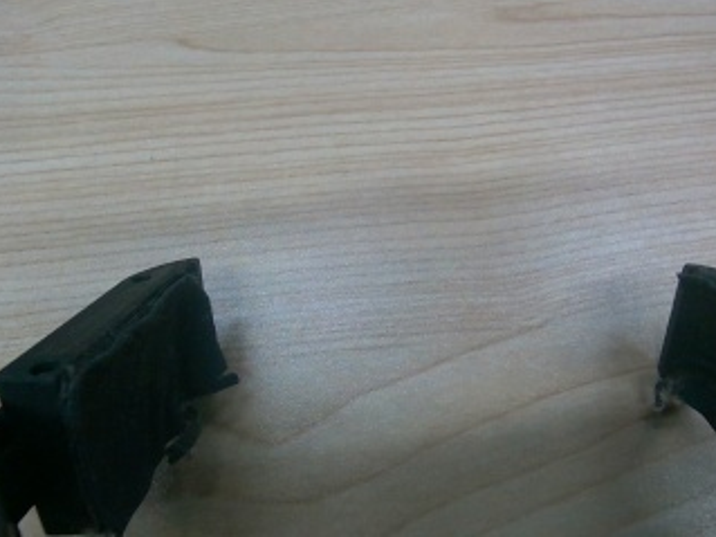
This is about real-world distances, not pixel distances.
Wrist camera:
What's the spatial distance between pixel (63, 430) and pixel (342, 138)?
Answer: ~9.0 centimetres
So how far is pixel (151, 315) from pixel (544, 126)?
Answer: ~10.3 centimetres
For pixel (151, 315) and pixel (342, 138), whose distance to the camera is larger?
Answer: pixel (342, 138)
Pixel (225, 167) is how far from the camera?
Answer: ~12.3 centimetres
